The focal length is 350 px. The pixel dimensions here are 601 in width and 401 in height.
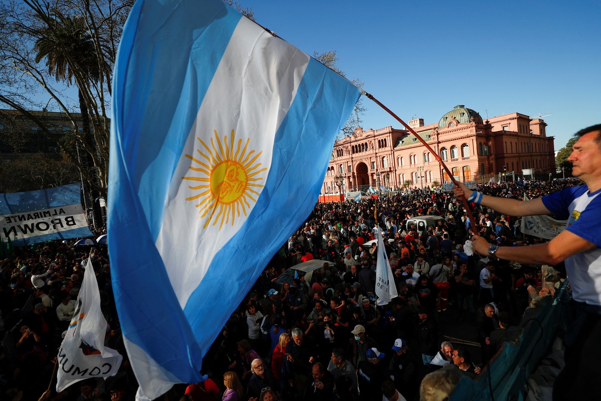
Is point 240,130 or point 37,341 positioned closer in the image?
point 240,130

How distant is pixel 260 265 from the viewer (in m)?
2.66

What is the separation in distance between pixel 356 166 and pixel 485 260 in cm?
6834

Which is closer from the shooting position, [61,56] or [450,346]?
[450,346]

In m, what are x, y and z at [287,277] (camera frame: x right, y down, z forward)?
(-0.37, 2.25, 10.21)

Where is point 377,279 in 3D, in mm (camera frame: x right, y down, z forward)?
(1608, 1648, 7289)

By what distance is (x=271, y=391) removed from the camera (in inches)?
167

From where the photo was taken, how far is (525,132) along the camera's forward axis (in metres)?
72.8

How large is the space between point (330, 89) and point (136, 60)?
159cm

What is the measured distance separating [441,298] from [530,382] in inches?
253

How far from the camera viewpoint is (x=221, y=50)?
2.63 meters

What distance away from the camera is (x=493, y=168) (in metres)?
61.4

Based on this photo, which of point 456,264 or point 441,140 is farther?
point 441,140

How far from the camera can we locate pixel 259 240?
8.82 feet

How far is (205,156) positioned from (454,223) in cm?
1714

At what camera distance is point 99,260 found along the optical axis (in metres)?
13.2

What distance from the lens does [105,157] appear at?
12500 millimetres

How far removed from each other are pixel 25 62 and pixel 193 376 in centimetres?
1552

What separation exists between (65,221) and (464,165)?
59586mm

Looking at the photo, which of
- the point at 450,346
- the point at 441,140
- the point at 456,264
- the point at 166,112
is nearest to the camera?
the point at 166,112

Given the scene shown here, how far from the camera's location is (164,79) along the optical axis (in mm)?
2340

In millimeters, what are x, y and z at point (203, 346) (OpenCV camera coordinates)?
(-635, 953, 2285)

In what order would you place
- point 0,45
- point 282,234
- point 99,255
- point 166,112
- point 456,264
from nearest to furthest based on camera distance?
1. point 166,112
2. point 282,234
3. point 456,264
4. point 0,45
5. point 99,255
